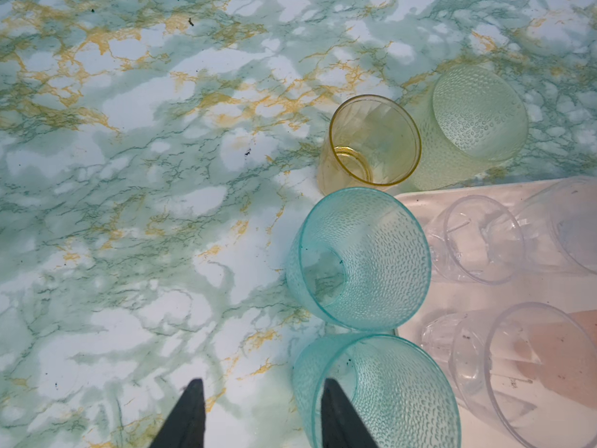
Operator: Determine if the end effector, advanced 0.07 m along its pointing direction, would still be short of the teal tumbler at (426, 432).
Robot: No.
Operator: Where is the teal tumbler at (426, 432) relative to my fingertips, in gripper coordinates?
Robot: Right: 9.5 cm; down: 10.2 cm; forward: 4.9 cm.
